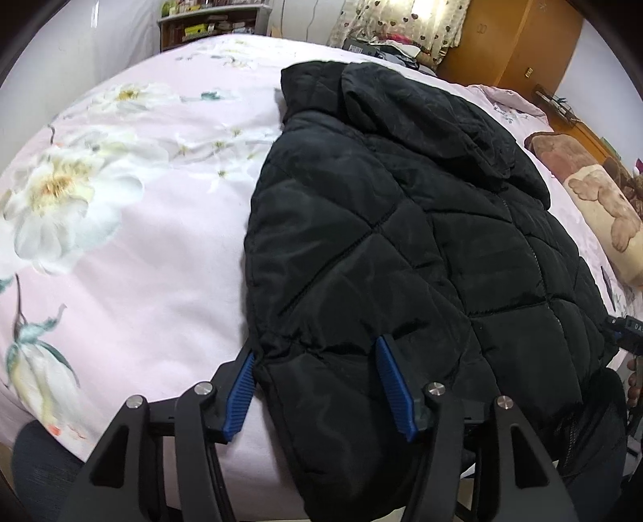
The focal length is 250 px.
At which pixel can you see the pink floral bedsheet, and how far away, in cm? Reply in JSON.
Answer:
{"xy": [133, 261], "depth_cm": 12.4}

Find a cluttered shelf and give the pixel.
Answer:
[209, 24]

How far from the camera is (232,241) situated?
0.482 ft

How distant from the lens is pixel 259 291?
4.81 inches

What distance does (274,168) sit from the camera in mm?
167

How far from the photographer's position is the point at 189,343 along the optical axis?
113mm

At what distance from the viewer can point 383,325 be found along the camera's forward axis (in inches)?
4.79

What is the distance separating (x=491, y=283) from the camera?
164 millimetres

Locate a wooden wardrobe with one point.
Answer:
[510, 43]

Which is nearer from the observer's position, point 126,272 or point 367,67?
point 126,272

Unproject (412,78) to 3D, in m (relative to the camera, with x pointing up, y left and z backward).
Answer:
(0.736, -0.362, -0.658)

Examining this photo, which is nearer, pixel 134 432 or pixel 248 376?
pixel 134 432

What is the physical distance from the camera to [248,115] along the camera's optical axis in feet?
0.78

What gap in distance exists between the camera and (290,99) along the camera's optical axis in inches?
8.99

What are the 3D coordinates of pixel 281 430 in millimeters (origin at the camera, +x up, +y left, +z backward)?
(-69, 15, -93)

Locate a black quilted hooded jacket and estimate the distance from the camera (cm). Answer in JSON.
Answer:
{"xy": [402, 240], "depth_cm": 14.9}

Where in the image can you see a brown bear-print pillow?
(603, 209)

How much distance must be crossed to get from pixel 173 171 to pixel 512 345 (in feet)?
0.99

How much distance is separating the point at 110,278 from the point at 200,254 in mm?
63

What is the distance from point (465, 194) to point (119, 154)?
32.9 centimetres

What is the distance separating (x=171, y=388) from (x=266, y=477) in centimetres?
6.3

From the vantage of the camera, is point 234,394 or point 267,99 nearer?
point 234,394
